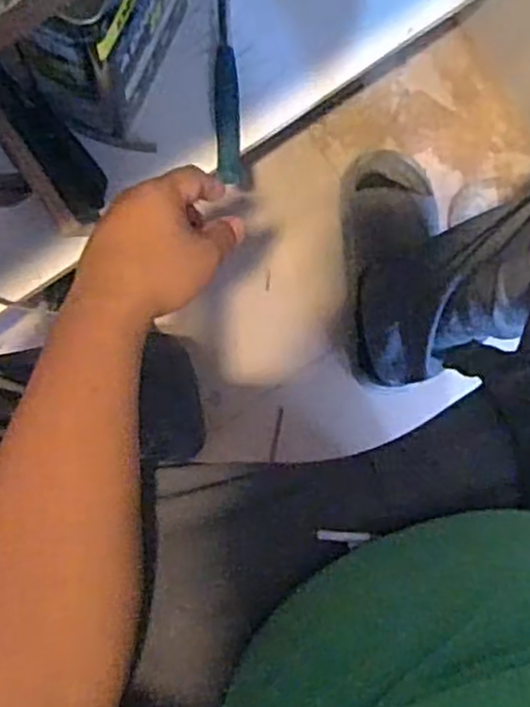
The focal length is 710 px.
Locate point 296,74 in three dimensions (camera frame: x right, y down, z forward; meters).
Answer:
(0.030, -0.281, 0.736)

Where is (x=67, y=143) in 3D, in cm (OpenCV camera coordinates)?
(-17.7, -18.6, 63.2)

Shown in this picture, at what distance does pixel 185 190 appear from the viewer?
46.6 centimetres

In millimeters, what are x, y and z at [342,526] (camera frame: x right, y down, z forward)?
(45, 102, 414)

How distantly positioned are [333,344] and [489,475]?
1.613ft

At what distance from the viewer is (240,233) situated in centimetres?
49.1

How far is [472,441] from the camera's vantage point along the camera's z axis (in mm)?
420

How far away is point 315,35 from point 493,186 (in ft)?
1.031

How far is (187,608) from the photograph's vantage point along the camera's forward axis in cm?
39.0

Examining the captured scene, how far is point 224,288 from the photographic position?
2.847 feet

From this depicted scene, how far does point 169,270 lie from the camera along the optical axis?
0.416 metres

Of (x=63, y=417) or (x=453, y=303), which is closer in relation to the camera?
(x=63, y=417)

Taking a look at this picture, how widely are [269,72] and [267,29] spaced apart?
0.041 meters

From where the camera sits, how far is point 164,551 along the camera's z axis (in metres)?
0.402

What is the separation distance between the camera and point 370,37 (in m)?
0.744

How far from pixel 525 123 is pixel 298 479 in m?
0.665

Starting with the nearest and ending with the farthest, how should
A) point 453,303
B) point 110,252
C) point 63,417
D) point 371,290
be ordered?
point 63,417 → point 110,252 → point 453,303 → point 371,290

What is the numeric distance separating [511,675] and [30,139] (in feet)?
1.880

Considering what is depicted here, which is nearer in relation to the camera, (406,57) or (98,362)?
(98,362)

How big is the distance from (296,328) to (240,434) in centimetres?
15.0

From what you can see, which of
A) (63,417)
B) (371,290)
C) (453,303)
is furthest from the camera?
(371,290)

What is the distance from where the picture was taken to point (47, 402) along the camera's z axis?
363 mm

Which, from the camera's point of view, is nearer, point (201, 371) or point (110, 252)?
point (110, 252)
